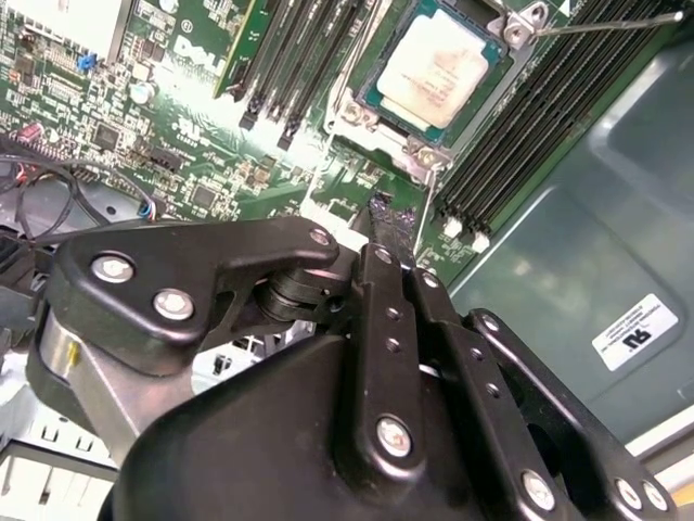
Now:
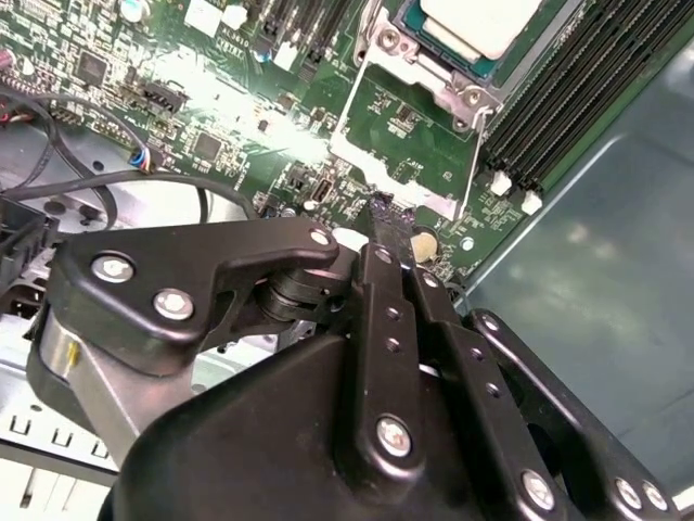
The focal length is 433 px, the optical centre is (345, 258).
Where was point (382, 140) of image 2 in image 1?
[352, 190]
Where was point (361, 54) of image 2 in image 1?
[331, 123]
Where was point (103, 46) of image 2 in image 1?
[116, 119]
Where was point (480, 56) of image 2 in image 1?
[430, 126]
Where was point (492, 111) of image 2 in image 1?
[444, 168]
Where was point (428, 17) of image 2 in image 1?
[384, 97]
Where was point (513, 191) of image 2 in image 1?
[464, 234]
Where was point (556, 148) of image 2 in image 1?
[501, 196]
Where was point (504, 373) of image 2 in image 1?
on the gripper
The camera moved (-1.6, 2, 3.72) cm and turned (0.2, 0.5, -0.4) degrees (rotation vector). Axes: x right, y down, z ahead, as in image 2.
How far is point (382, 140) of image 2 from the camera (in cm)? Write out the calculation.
Same point in image 1: (352, 190)
Lens distortion: small
Without the rotation = (352, 190) rotated by (-0.2, -0.5, 0.4) degrees = (349, 192)
Parallax in y = 192 - 140 = 52 px
Pixels from centre = 192 - 258 = -66 px
Depth = (focal length * move down - pixels from centre * move ahead) / parallax = (433 * 2 - (-66) * 3.72) / 52 = (866 - (-245.52)) / 52 = 1111.52 / 52 = 21.4 cm
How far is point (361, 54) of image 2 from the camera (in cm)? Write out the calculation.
Same point in image 1: (331, 123)
Lens distortion: small
Without the rotation = (331, 123) rotated by (-0.2, -0.5, 0.4) degrees = (328, 125)
Parallax in y = 125 - 54 = 71 px
Pixels from centre = 125 - 258 = -133 px
Depth = (focal length * move down - pixels from centre * move ahead) / parallax = (433 * 2 - (-133) * 3.72) / 71 = (866 - (-494.76)) / 71 = 1360.76 / 71 = 19.2 cm
